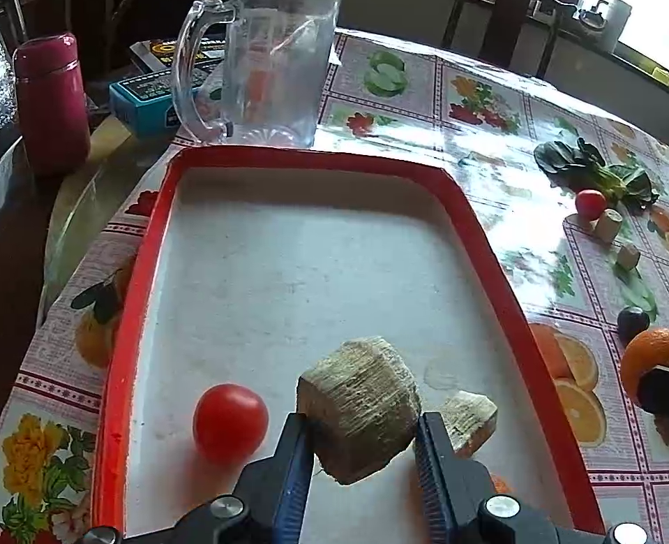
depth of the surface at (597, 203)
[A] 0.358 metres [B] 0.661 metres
A
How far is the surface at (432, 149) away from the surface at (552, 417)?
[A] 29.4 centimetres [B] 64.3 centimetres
A
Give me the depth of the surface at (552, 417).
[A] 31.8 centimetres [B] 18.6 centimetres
B
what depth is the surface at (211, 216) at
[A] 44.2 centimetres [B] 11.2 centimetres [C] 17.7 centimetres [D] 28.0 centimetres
D
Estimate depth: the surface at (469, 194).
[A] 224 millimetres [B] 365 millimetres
B
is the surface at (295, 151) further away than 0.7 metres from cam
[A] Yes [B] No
B
